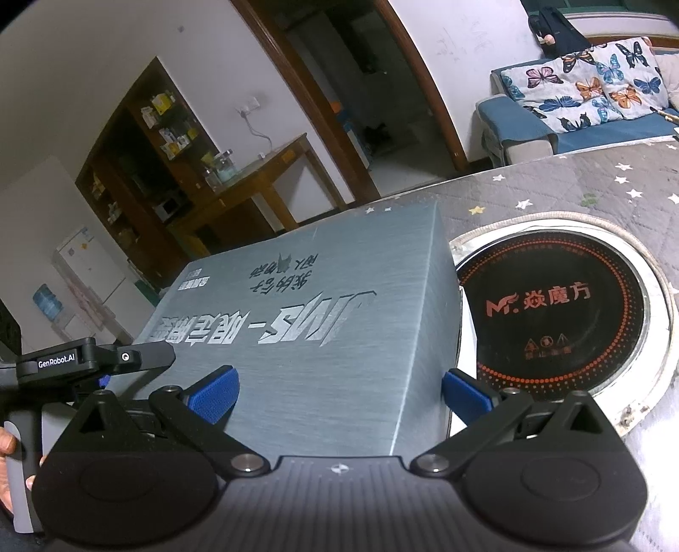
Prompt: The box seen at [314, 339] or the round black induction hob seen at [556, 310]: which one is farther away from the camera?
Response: the round black induction hob

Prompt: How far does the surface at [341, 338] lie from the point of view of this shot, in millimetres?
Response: approx. 135 millimetres

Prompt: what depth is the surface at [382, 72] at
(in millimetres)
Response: approx. 2992 millimetres

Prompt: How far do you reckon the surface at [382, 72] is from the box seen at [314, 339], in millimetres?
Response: approx. 3845 millimetres

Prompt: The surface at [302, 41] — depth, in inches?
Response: approx. 112.8 inches

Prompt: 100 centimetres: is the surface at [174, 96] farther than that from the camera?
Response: yes

